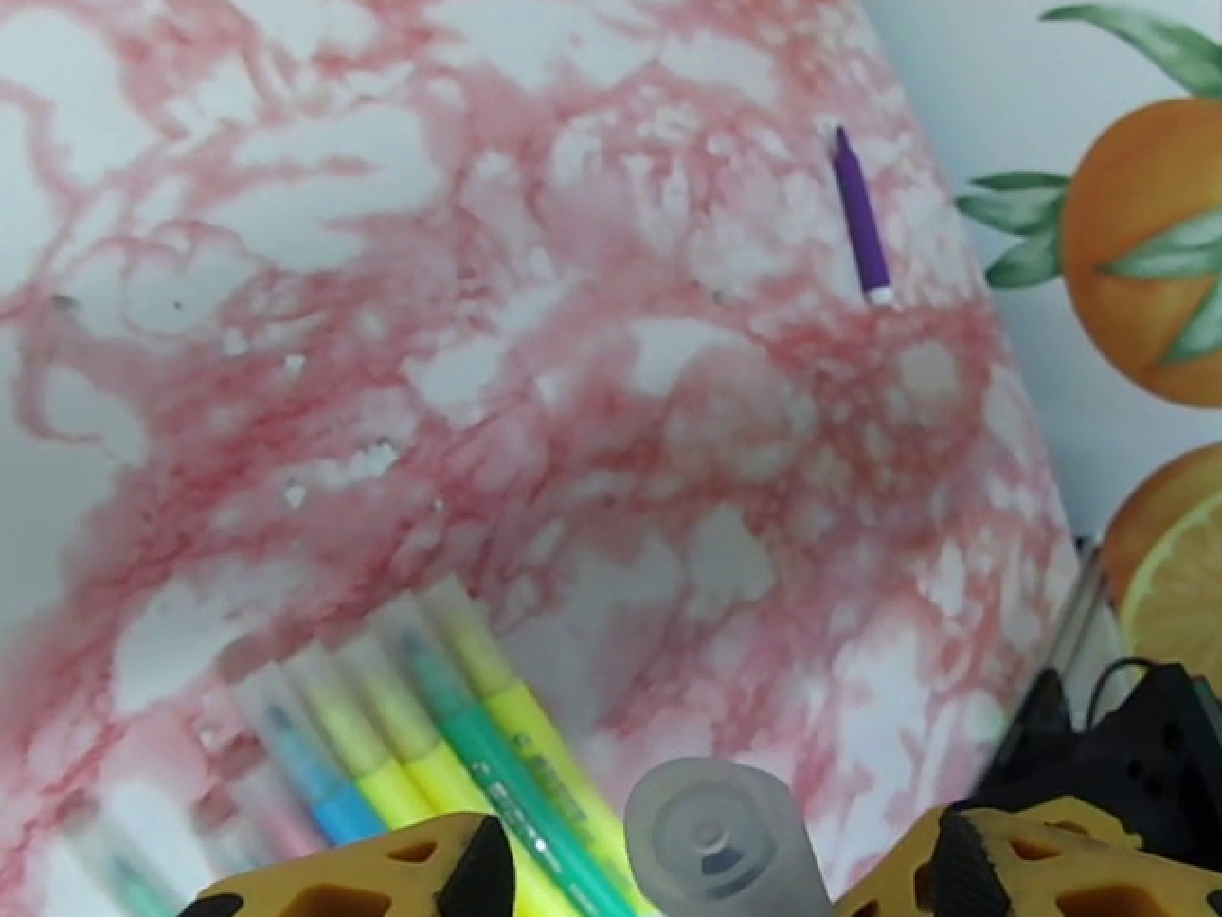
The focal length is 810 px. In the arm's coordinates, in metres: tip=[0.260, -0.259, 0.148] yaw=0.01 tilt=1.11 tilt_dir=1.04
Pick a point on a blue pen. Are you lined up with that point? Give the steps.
Blue pen: pixel (258, 686)
Going straight down, the gripper lands at: (359, 792)
Offset right in the image: about -0.028 m
Offset up in the image: about 0.022 m
Image right, in the arm's axes = (cos(yaw), sin(yaw)) = (cos(0.01), sin(0.01)) = (1.000, 0.010)
Image up, in the arm's axes = (-sin(yaw), cos(yaw)) = (-0.010, 1.000)
Move = offset right * image right + offset up * image up = -0.028 * (1.000, 0.010) + 0.022 * (-0.010, 1.000) = (-0.028, 0.022) m
Target = tip + move = (0.260, -0.259) + (-0.028, 0.022) = (0.232, -0.237) m
Distance to move = sqrt((-0.028)^2 + 0.022^2) = 0.036 m
Lined up (within 0.02 m)? 0.036 >= 0.02, so no
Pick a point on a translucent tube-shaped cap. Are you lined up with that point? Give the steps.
Translucent tube-shaped cap: pixel (459, 618)
Going straight down, the gripper lands at: (359, 792)
Offset right in the image: about 0.028 m
Offset up in the image: about 0.051 m
Image right, in the arm's axes = (cos(yaw), sin(yaw)) = (cos(0.01), sin(0.01)) = (1.000, 0.010)
Image up, in the arm's axes = (-sin(yaw), cos(yaw)) = (-0.010, 1.000)
Move = offset right * image right + offset up * image up = 0.028 * (1.000, 0.010) + 0.051 * (-0.010, 1.000) = (0.027, 0.051) m
Target = tip + move = (0.260, -0.259) + (0.027, 0.051) = (0.287, -0.208) m
Distance to move = sqrt(0.027^2 + 0.051^2) = 0.058 m
Lined up (within 0.02 m)? 0.058 >= 0.02, so no
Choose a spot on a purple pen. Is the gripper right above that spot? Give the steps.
Purple pen: pixel (847, 171)
Going straight down, the gripper lands at: (359, 792)
Offset right in the image: about 0.237 m
Offset up in the image: about 0.349 m
Image right, in the arm's axes = (cos(yaw), sin(yaw)) = (cos(0.01), sin(0.01)) = (1.000, 0.010)
Image up, in the arm's axes = (-sin(yaw), cos(yaw)) = (-0.010, 1.000)
Move = offset right * image right + offset up * image up = 0.237 * (1.000, 0.010) + 0.349 * (-0.010, 1.000) = (0.234, 0.351) m
Target = tip + move = (0.260, -0.259) + (0.234, 0.351) = (0.494, 0.092) m
Distance to move = sqrt(0.234^2 + 0.351^2) = 0.422 m
Lined up (within 0.02 m)? 0.422 >= 0.02, so no
